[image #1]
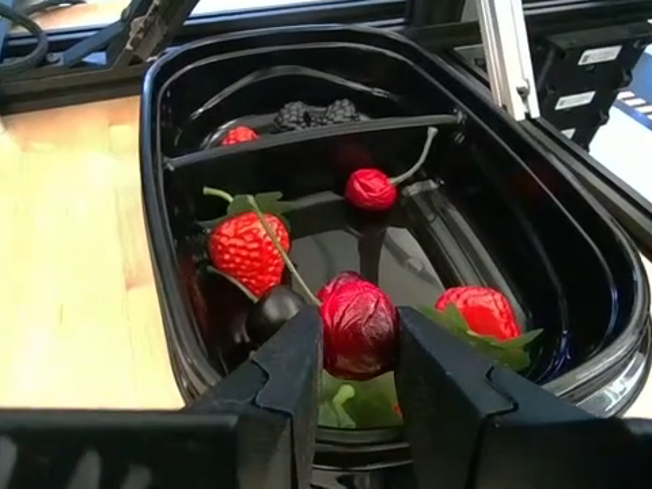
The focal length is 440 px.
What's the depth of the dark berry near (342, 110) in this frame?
Depth: 257 millimeters.
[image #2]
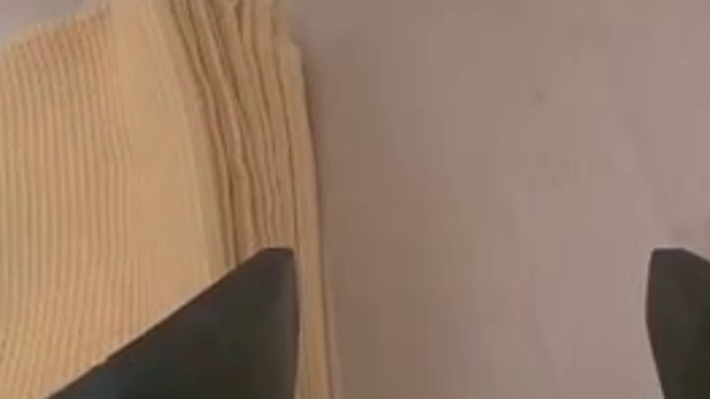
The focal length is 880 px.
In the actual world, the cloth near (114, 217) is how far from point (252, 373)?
About 199 millimeters, straight-line.
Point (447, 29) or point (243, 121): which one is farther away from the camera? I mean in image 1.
Point (447, 29) sits farther back.
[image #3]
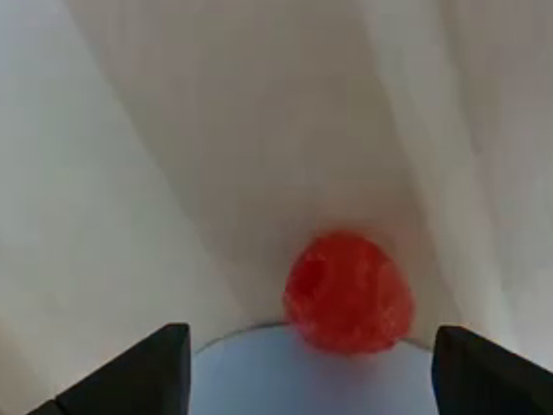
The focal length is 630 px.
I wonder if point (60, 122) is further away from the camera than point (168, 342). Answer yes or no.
yes
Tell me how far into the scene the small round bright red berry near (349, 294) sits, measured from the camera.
Its depth is about 121 millimeters.
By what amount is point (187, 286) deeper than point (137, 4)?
Close to 34 millimeters.
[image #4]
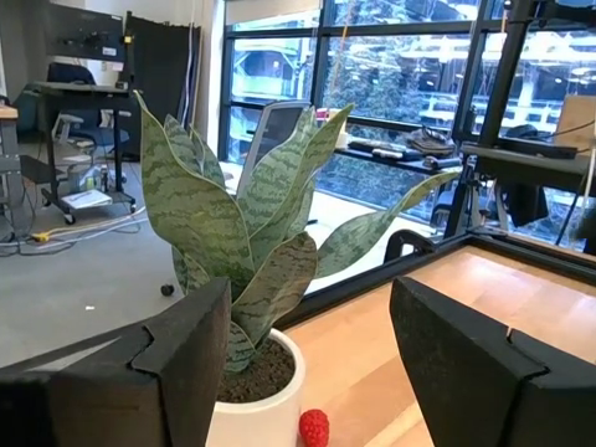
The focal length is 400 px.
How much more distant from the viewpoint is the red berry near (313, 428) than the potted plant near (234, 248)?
The red berry near (313, 428) is 99 millimeters farther back.
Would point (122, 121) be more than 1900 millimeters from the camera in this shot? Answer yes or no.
yes
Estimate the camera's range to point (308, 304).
The camera is 484 millimeters from point (308, 304).
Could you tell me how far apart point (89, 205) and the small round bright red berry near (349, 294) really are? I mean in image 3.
That's roughly 57 millimeters.
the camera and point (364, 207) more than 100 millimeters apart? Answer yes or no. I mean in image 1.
yes
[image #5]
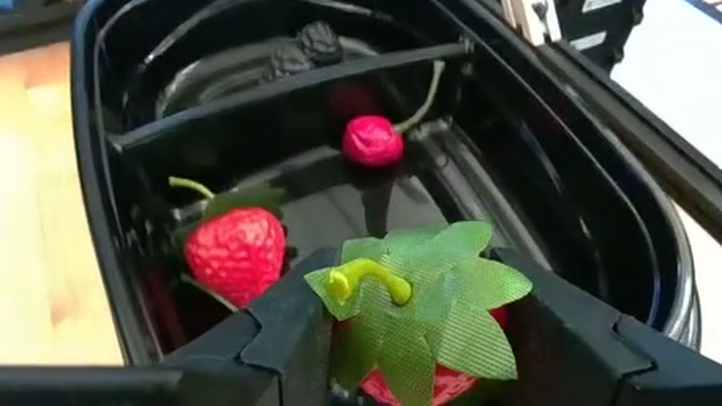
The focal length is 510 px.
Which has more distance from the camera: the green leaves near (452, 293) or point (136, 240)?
Point (136, 240), it's more distant.
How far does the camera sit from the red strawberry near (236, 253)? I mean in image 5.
Close to 160 millimeters.
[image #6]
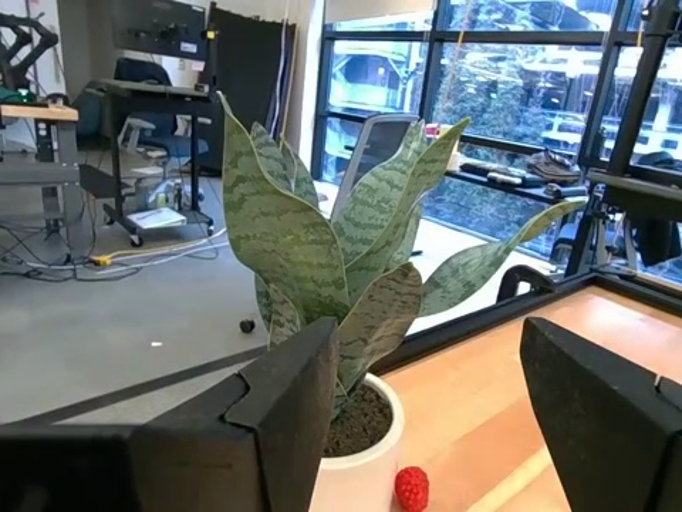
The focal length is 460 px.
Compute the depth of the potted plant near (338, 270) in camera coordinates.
Roughly 201 millimeters.
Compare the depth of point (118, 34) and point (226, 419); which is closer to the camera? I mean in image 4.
Point (226, 419) is closest.
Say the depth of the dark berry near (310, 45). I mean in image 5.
The dark berry near (310, 45) sits about 233 millimeters away.
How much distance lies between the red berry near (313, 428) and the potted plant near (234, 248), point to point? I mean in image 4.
My estimate is 180 millimeters.
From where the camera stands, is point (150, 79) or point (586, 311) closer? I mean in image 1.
That's point (586, 311).
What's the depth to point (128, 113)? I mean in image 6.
It's 3162 millimeters away.
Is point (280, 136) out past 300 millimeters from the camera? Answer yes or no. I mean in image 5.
no
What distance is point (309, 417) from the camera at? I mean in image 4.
Maybe 312 millimeters.
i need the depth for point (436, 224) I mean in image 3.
About 119 millimeters.
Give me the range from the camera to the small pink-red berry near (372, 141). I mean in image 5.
About 204 millimeters.
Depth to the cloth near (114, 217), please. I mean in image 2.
Approximately 273 millimeters.
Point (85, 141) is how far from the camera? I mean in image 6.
3589 millimeters or so.
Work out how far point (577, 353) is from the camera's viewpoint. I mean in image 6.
I'd estimate 80 millimeters.
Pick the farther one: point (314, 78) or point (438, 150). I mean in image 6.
Point (314, 78) is the farther one.
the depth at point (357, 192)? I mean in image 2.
Roughly 262 millimeters from the viewpoint.
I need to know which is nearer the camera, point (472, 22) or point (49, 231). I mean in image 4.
Point (49, 231) sits closer.
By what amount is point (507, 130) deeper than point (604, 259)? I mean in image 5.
About 31 millimeters.
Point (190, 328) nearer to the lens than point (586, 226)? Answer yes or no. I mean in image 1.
yes
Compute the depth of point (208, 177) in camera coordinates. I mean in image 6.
Somewhere near 3662 millimeters.
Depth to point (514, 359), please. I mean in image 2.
It's roughly 219 millimeters from the lens.
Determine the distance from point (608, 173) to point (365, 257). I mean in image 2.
The distance is about 72 millimeters.
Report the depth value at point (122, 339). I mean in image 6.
It's 2147 millimeters away.
